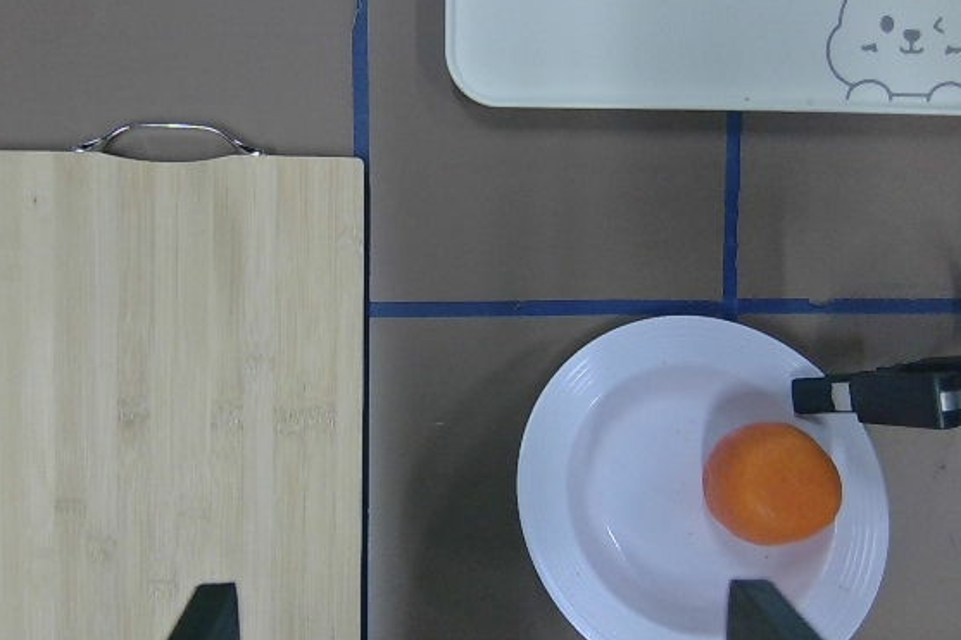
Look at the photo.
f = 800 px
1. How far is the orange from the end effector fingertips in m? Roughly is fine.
0.38 m
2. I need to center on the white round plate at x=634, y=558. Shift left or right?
right
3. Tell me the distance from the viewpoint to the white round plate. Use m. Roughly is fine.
0.51 m
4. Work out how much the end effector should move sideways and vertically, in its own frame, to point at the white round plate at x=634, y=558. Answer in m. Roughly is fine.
right: 0.13 m, then down: 0.14 m
